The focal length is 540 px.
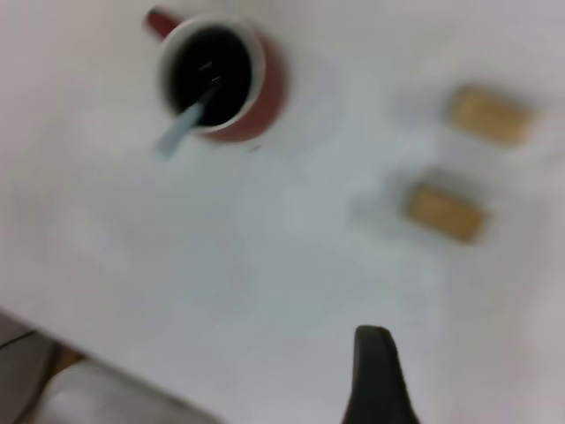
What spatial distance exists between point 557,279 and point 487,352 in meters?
0.086

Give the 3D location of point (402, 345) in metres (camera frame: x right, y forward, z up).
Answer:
(0.112, 0.486, -0.116)

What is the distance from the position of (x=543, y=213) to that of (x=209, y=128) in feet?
0.924

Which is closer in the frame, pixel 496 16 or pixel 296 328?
pixel 496 16

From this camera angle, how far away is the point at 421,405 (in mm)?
490

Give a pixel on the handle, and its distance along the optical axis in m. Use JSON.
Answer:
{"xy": [181, 128], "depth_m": 0.391}

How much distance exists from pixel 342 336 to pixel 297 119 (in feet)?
0.663

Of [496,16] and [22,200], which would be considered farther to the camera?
[22,200]

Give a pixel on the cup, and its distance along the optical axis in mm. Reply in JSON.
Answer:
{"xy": [225, 79], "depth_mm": 430}

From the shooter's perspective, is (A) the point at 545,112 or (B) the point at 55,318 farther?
(B) the point at 55,318

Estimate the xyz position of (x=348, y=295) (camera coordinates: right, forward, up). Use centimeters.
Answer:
(6.4, 48.9, -7.2)

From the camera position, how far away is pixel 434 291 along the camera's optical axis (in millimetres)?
474

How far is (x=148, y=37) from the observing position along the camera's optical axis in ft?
1.617

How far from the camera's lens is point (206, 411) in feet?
1.731

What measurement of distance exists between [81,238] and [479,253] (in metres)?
0.372

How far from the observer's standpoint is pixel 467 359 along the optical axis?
1.565 ft

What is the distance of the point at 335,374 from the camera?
501mm

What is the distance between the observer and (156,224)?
1.691ft

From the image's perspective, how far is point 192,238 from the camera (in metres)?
0.510
